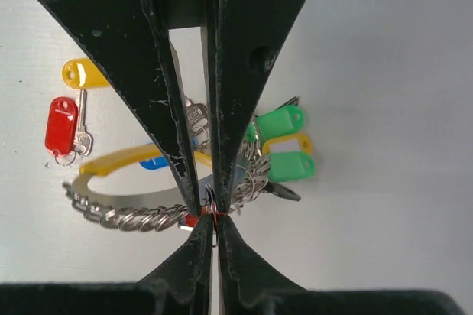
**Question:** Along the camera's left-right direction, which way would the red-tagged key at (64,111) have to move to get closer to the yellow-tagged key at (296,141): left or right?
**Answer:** right

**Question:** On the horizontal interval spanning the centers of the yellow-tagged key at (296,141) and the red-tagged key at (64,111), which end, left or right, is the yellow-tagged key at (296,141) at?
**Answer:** right

